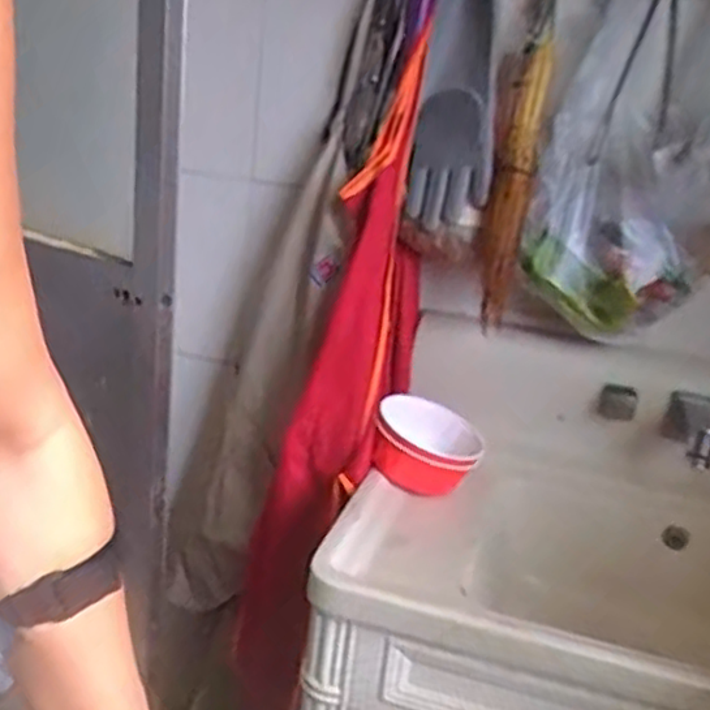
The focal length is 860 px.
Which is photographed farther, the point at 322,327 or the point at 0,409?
the point at 322,327

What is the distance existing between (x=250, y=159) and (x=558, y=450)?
25.30 inches

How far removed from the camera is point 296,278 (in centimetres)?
127.4

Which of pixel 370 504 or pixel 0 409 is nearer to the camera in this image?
pixel 0 409

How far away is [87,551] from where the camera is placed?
45.3cm

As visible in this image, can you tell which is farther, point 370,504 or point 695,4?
point 695,4

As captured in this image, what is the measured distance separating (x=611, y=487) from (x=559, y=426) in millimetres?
110

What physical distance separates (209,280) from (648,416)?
706 millimetres

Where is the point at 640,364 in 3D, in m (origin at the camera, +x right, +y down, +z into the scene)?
(0.422, 0.014, 1.292)

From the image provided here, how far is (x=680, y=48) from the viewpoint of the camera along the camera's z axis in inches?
46.27

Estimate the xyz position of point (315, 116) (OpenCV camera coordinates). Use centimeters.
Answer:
(-5.8, -35.2, 128.2)

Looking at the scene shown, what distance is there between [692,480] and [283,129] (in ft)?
2.514

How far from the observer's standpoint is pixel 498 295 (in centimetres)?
114.8

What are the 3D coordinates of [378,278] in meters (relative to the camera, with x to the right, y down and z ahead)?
(0.031, -0.102, 1.149)

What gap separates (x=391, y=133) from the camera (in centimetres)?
118.5

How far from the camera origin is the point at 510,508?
1265 mm

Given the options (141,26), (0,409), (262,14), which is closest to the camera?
(0,409)

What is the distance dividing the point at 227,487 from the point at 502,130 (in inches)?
26.27

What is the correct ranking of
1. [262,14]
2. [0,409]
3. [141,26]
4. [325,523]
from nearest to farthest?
[0,409] → [141,26] → [325,523] → [262,14]

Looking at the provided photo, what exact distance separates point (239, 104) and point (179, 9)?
0.344 metres

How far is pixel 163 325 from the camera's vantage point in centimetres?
111.6

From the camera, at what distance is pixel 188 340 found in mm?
1428

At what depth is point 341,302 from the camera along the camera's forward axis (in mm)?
1181
